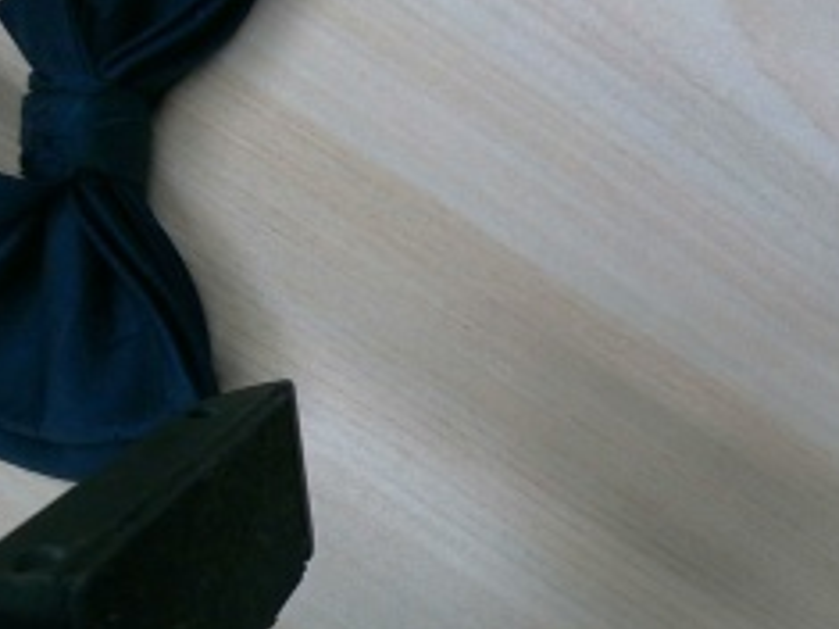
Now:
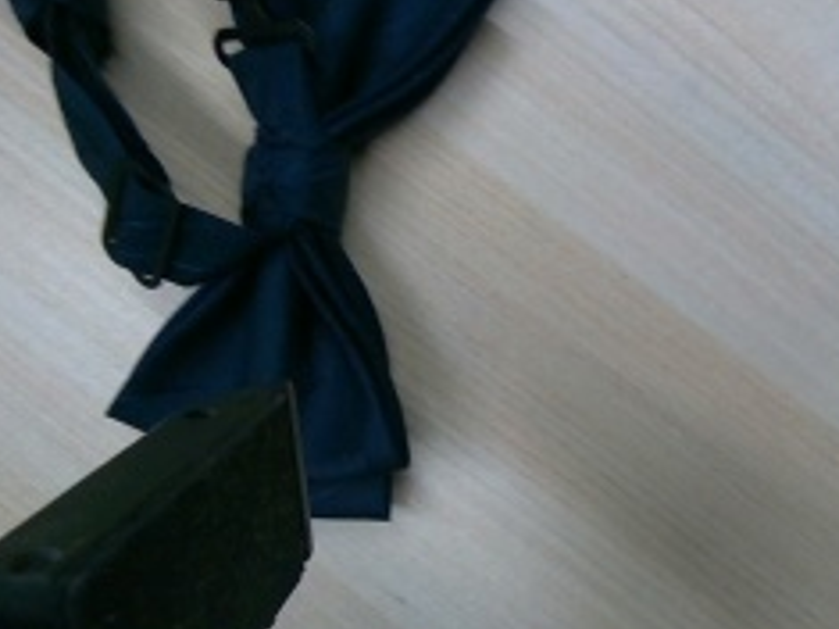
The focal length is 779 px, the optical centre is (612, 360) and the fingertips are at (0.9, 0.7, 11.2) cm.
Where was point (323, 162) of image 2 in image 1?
[106, 108]
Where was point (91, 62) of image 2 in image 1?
out of view
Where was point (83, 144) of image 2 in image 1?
out of view
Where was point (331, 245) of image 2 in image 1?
[126, 197]
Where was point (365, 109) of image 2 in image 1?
[145, 49]
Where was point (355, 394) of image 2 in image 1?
[159, 352]
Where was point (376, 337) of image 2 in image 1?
[185, 291]
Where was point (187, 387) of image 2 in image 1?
out of view
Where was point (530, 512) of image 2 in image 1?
[387, 474]
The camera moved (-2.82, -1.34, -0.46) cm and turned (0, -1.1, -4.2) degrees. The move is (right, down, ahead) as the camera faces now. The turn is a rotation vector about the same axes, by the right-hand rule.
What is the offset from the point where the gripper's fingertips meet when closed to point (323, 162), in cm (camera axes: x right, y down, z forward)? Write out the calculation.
In image 1: (106, 108)
Lens distortion: small
Corrected for the turn = (106, 108) rotated by (0, 1.1, 4.2) degrees = (146, 76)
Parallax in x = 146 - 323 = -177 px
Pixels from centre = 146 - 612 = -466 px
Depth = (focal length × move right - pixels from centre × move ahead) / parallax = (779 × (-2.82) - (-466) × (-0.46)) / (-177) = (-2196.78 - 214.36) / (-177) = -2411.14 / (-177) = 13.6 cm
Right of the camera = (x - centre x) × depth / focal length = (323 - 612) × 13.6 / 779 = -5.0 cm
Down from the camera = (y - centre y) × depth / focal length = (162 - 360) × 13.6 / 779 = -3.5 cm
Offset = (right, down, depth) - fingertips = (-5.0, -3.5, 13.6) - (0.9, 0.7, 11.2) = (-5.9, -4.2, 2.4) cm
Would the fingertips close on that exact spot? no
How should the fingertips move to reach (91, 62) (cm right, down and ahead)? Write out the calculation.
In image 1: out of view, so can't triangulate
Estimated depth ≈ 13.9 cm
Right of the camera = (x - centre x) × depth / focal length = (91 - 612) × 13.9 / 779 = -9.3 cm
Down from the camera = (y - centre y) × depth / focal length = (62 - 360) × 13.9 / 779 = -5.3 cm
Offset = (right, down, depth) - fingertips = (-9.3, -5.3, 13.9) - (0.9, 0.7, 11.2) = (-10.2, -6.0, 2.7) cm
Would the fingertips close on that exact spot? no
